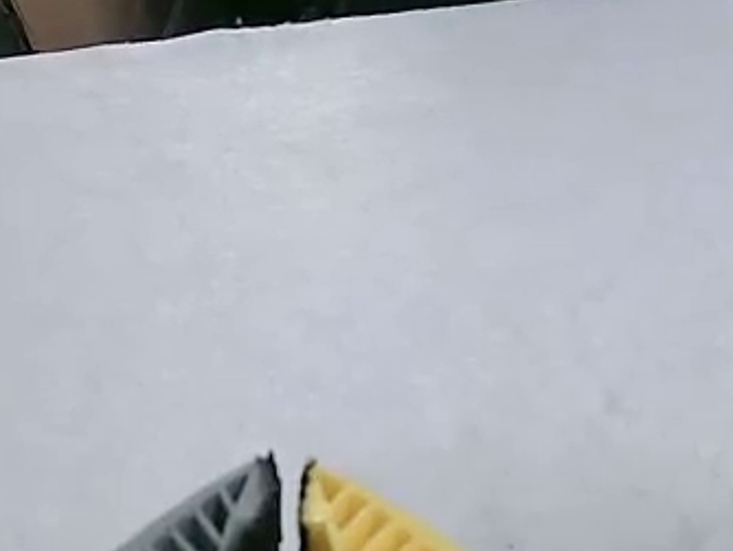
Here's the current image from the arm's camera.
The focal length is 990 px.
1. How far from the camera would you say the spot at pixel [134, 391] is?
~30.5 centimeters
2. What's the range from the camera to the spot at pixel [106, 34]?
~127.2 centimeters
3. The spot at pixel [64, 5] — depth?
~117.3 centimeters
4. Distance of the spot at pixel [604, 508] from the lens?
~24.4 centimeters
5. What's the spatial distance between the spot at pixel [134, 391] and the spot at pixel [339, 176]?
~11.2 centimeters
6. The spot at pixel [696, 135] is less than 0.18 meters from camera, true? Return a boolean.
false
